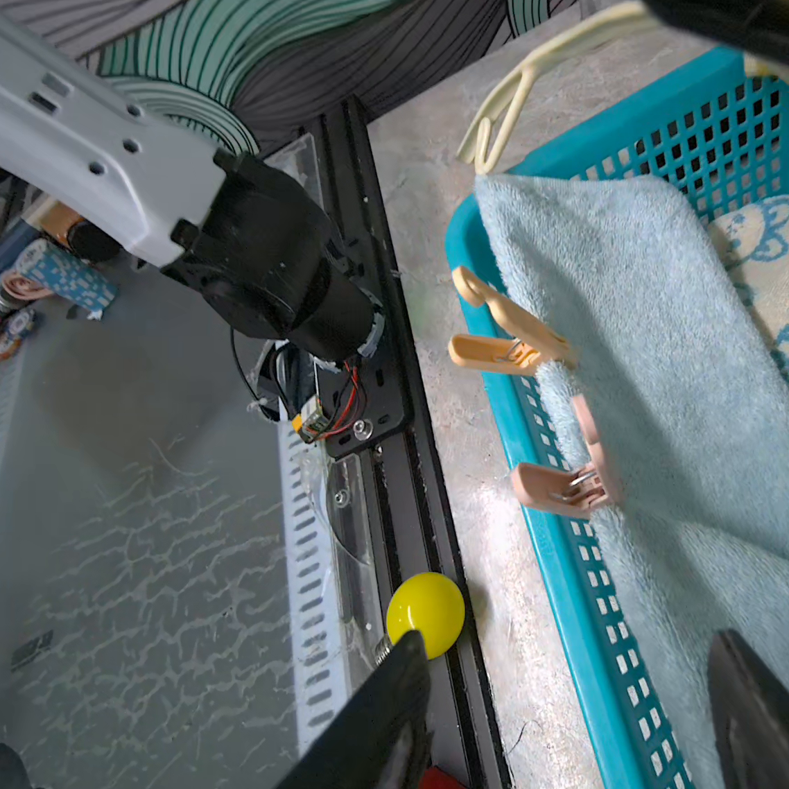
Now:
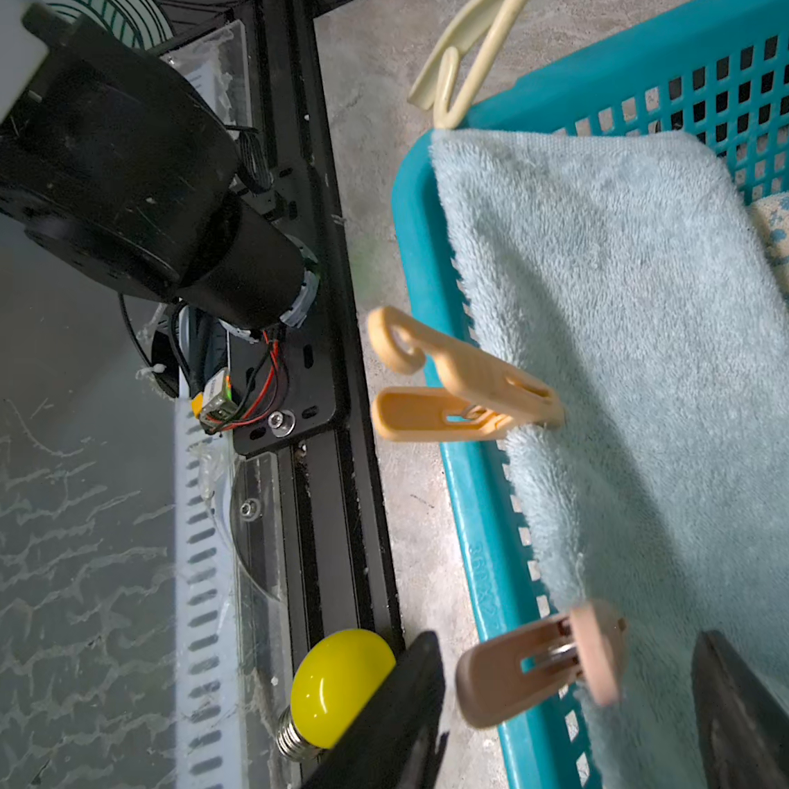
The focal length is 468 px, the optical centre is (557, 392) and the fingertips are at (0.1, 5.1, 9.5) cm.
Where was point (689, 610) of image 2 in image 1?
[678, 500]
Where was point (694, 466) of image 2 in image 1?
[671, 404]
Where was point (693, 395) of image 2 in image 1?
[667, 355]
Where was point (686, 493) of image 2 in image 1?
[667, 422]
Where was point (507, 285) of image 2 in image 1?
[533, 274]
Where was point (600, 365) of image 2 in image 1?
[601, 337]
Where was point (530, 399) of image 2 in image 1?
[552, 341]
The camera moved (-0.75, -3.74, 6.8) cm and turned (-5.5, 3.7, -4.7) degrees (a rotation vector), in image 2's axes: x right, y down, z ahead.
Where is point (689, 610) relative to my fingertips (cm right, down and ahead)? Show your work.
Same point in image 1: (678, 500)
Lens distortion: small
Corrected for the turn = (678, 500) rotated by (5.5, -3.7, 4.7) degrees = (637, 460)
Disparity in y = 460 - 610 = -150 px
Pixels from centre = 460 - 392 = 68 px
Depth = (focal length × move down - pixels from centre × move ahead) / disparity = (468 × (-3.74) - 68 × 6.8) / (-150) = (-1750.32 - 462.4) / (-150) = -2212.72 / (-150) = 14.8 cm
Right of the camera ≈ 4.1 cm
Down from the camera ≈ 6.4 cm
From the fingertips = (right, down, depth) - fingertips = (4.1, 6.4, 14.8) - (0.1, 5.1, 9.5) = (4.0, 1.3, 5.3) cm
Between the fingers? no
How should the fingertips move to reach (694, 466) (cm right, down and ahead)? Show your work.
Same point in image 1: (671, 404)
Lens distortion: small
Corrected for the turn = (671, 404) rotated by (5.5, -3.7, 4.7) degrees = (640, 367)
Disparity in y = 367 - 466 = -99 px
Pixels from centre = 367 - 392 = -25 px
Depth = (focal length × move down - pixels from centre × move ahead) / disparity = (468 × (-3.74) - (-25) × 6.8) / (-99) = (-1750.32 - (-170)) / (-99) = -1580.32 / (-99) = 16.0 cm
Right of the camera = (x - centre x) × depth / focal length = (694 - 557) × 16.0 / 468 = 4.7 cm
Down from the camera = (y - centre y) × depth / focal length = (466 - 392) × 16.0 / 468 = 2.5 cm
From the fingertips = (right, down, depth) - fingertips = (4.7, 2.5, 16.0) - (0.1, 5.1, 9.5) = (4.6, -2.6, 6.5) cm
Between the fingers? no
